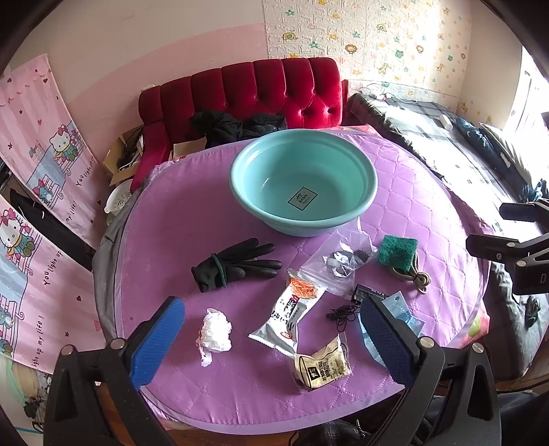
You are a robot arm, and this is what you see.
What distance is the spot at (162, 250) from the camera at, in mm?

396 mm.

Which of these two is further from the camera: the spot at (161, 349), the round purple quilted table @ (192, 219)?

The round purple quilted table @ (192, 219).

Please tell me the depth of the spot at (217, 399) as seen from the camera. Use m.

0.251 m.

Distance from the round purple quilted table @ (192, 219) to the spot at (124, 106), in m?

1.247 m.

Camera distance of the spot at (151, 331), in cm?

7.7 cm.

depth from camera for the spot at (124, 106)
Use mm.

932 mm.

